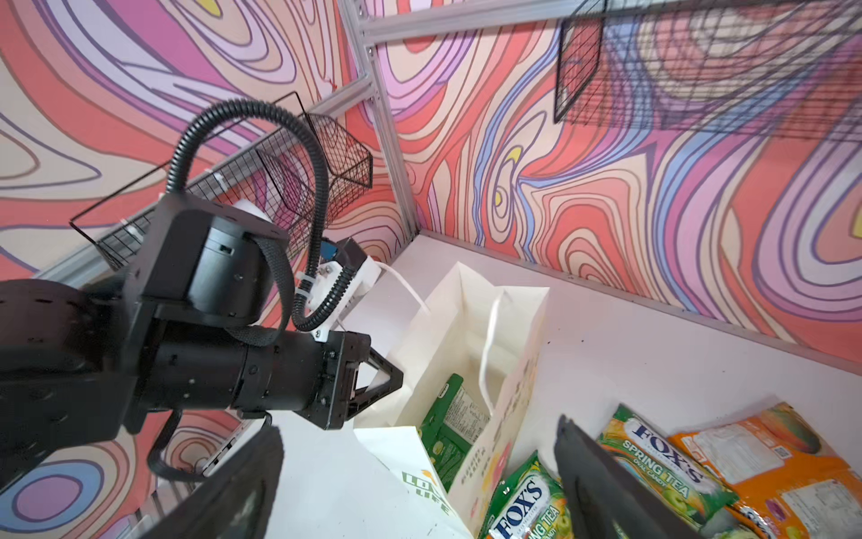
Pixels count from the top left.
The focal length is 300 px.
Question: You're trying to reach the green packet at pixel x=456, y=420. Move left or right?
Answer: Pretty sure it's right.

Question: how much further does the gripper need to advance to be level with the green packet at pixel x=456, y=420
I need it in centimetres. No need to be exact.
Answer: 23 centimetres more.

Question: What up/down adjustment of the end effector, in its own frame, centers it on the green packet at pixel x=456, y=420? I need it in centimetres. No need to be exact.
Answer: You'd move 29 centimetres down.

